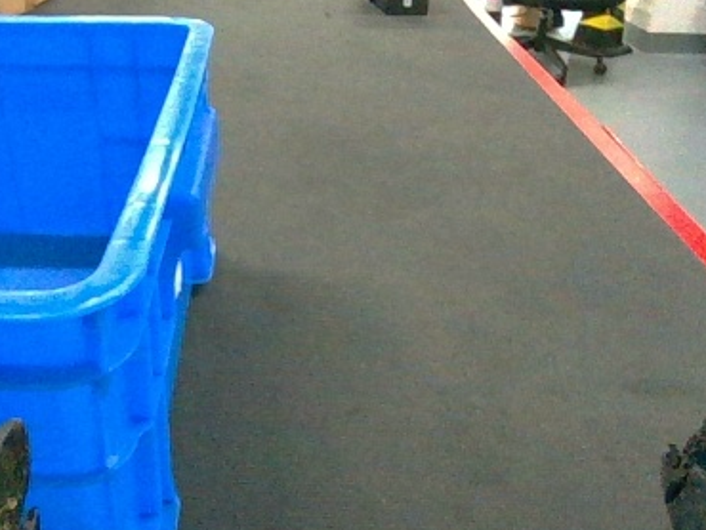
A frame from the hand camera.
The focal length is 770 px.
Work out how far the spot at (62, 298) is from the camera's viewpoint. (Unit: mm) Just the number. 208
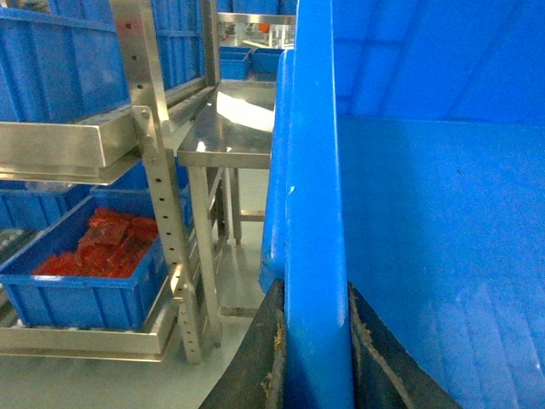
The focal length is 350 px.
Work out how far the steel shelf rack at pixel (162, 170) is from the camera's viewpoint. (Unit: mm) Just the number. 732
